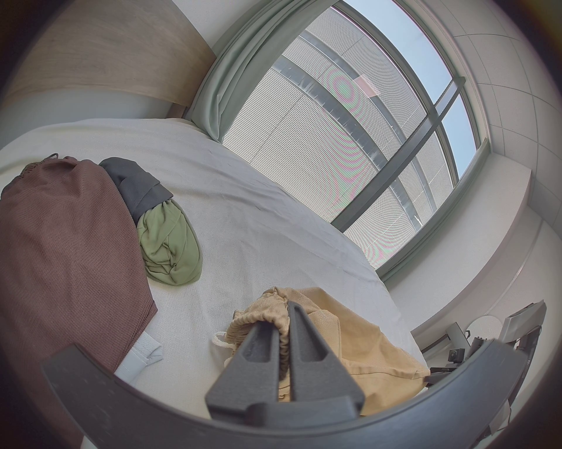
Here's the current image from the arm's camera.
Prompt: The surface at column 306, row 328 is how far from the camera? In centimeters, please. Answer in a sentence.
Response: The surface at column 306, row 328 sits 6.1 cm from the camera.

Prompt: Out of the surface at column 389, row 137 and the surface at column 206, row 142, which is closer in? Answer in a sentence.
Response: In the comparison between the surface at column 389, row 137 and the surface at column 206, row 142, the closer to the camera is the surface at column 206, row 142.

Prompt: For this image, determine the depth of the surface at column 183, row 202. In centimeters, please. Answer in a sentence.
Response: The camera's distance to the surface at column 183, row 202 comes out to 30.0 cm.

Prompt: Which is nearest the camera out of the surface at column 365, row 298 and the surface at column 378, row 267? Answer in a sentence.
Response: Comparing the surface at column 365, row 298 and the surface at column 378, row 267, the smaller distance from the camera belongs to the surface at column 365, row 298.

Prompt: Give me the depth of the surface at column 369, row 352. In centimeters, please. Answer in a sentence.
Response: In camera coordinates, the surface at column 369, row 352 has a depth of 20.8 cm.

